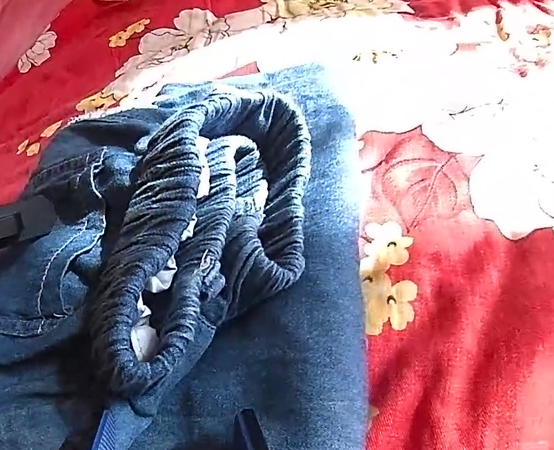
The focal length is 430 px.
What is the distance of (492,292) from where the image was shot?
150mm

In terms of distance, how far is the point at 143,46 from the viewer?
15.42 inches

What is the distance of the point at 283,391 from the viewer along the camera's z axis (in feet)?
0.405

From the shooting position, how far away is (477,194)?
17.8 centimetres

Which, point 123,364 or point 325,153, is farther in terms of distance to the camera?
point 325,153

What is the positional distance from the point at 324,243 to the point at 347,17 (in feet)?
0.887

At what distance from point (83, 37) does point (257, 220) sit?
0.562 metres

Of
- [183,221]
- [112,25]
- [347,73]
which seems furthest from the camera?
[112,25]

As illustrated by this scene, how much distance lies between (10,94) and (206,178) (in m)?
0.428

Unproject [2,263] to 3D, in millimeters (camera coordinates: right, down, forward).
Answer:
(-129, 14, 170)

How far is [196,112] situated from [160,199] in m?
0.040

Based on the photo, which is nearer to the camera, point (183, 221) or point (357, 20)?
point (183, 221)

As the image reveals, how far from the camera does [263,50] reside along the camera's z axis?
30.8 centimetres

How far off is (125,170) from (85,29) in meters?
0.566

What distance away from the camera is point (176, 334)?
4.57 inches

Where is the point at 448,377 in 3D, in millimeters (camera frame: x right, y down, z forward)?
(61, 48, 130)

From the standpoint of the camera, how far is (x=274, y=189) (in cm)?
15.8

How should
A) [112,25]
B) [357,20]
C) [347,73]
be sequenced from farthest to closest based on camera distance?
1. [112,25]
2. [357,20]
3. [347,73]

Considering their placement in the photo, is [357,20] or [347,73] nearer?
[347,73]

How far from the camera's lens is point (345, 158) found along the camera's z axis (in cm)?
18.6

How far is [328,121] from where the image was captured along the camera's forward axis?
21.0cm

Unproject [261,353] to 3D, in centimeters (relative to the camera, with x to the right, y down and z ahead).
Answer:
(-0.4, 4.1, 13.3)

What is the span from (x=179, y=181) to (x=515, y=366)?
131 mm
